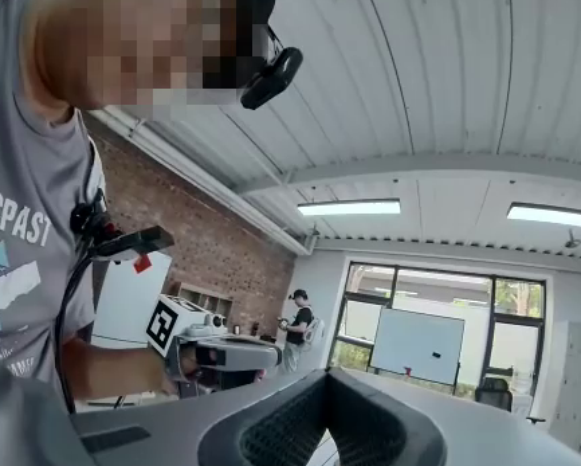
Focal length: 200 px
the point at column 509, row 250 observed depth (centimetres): 198
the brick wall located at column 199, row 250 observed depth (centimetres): 271
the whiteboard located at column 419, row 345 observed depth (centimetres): 205
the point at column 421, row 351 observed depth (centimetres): 199
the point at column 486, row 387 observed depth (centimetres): 118
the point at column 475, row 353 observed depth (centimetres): 191
